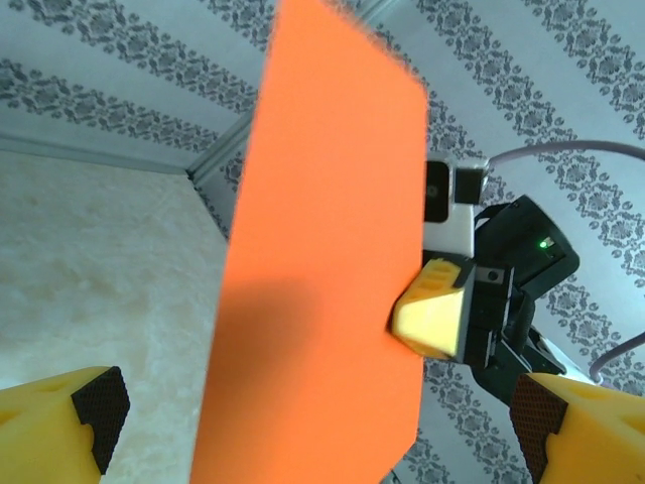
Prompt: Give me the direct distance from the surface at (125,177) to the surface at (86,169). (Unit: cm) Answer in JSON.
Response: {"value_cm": 8}

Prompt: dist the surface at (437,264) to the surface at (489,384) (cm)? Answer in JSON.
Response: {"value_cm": 16}

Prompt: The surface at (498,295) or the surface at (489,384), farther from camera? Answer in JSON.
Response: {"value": "surface at (489,384)"}

